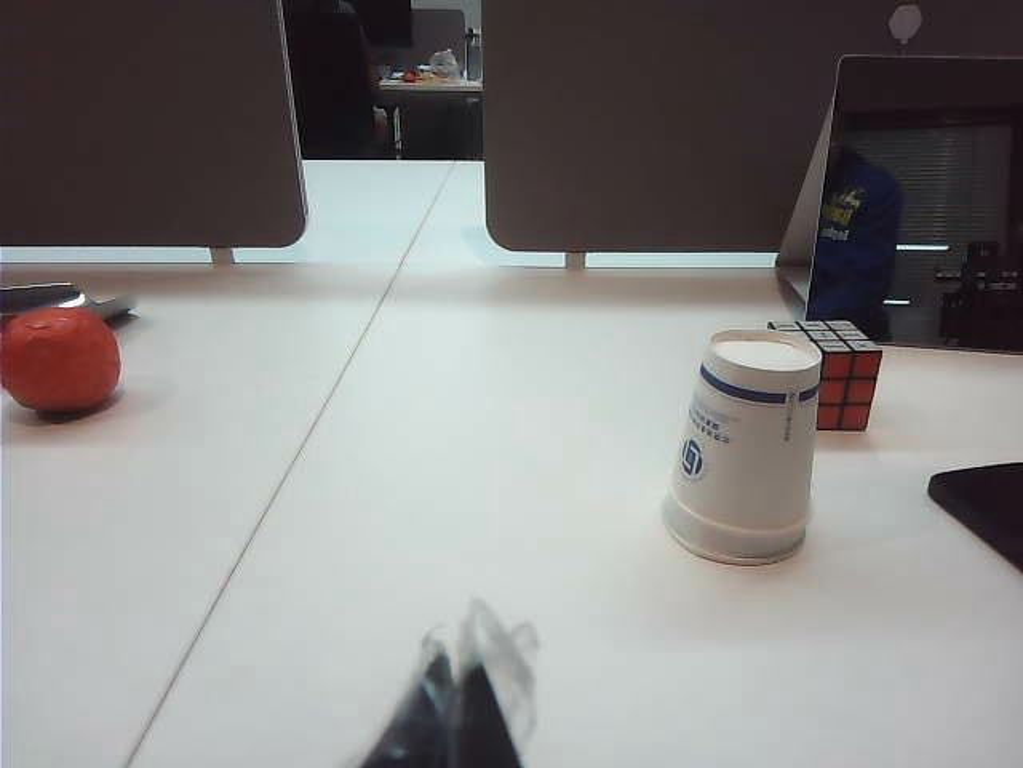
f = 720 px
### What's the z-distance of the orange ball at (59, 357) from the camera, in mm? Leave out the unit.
466

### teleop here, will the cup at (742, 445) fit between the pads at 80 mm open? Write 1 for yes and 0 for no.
1

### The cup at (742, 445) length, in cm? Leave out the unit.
12.0

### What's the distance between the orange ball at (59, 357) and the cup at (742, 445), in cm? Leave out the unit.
42.1

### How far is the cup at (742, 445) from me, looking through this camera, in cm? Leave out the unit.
34.2

